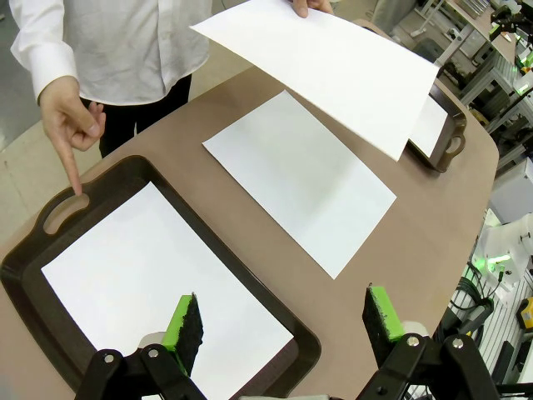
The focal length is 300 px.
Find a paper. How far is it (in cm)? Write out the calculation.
Pixel: (304, 177)
Edges: (244, 117), (366, 239)
Apparent size = √((366 - 244)² + (239 - 117)²) = 173 px
Real size ≈ 29.4 cm
Distance = focal length × real size / apparent size = 300 × 29.4 / 173 = 51.0 cm
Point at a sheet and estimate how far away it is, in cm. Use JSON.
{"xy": [361, 78], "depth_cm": 33.2}
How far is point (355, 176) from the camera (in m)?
0.523
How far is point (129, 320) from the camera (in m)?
0.341
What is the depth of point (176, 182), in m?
0.435
